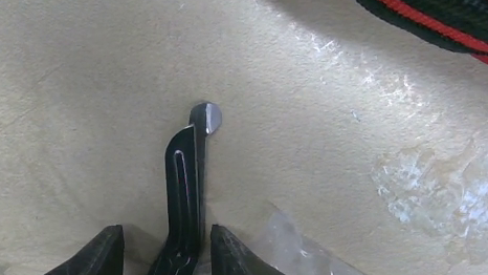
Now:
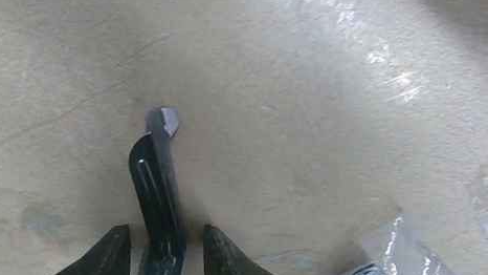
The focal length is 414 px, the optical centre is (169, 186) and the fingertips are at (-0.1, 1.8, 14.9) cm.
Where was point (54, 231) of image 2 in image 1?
out of view
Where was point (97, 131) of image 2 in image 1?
[13, 160]
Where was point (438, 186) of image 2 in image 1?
[340, 179]
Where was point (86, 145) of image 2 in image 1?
[5, 173]
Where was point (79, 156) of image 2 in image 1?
[1, 185]
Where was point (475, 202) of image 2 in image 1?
[382, 191]
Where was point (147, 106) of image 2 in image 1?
[51, 132]
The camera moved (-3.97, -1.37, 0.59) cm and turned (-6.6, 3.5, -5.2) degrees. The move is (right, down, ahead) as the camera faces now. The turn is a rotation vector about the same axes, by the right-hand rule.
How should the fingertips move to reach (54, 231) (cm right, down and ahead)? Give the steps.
In image 1: out of view, so can't triangulate
Depth ≈ 15.4 cm
Right of the camera = (x - centre x) × depth / focal length = (54 - 169) × 15.4 / 414 = -4.3 cm
Down from the camera = (y - centre y) × depth / focal length = (231 - 186) × 15.4 / 414 = 1.7 cm
From the fingertips = (right, down, depth) - fingertips = (-4.3, 1.7, 15.4) - (-0.1, 1.8, 14.9) = (-4.2, -0.1, 0.5) cm
Between the fingers? maybe
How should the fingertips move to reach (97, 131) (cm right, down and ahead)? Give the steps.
In image 1: (13, 160)
Lens distortion: small
With the camera's turn undone = (13, 160) rotated by (6.6, -3.5, 5.2) degrees = (-14, 94)
Shift in x = -14 - 97 = -111 px
Pixels from centre = -14 - 169 = -183 px
Depth = (focal length × move right - pixels from centre × move ahead) / shift = (414 × (-3.97) - (-183) × 0.59) / (-111) = (-1643.58 - (-107.97)) / (-111) = -1535.61 / (-111) = 13.8 cm
Right of the camera = (x - centre x) × depth / focal length = (97 - 169) × 13.8 / 414 = -2.4 cm
Down from the camera = (y - centre y) × depth / focal length = (131 - 186) × 13.8 / 414 = -1.8 cm
From the fingertips = (right, down, depth) - fingertips = (-2.4, -1.8, 13.8) - (-0.1, 1.8, 14.9) = (-2.3, -3.6, -1.1) cm
Between the fingers? no
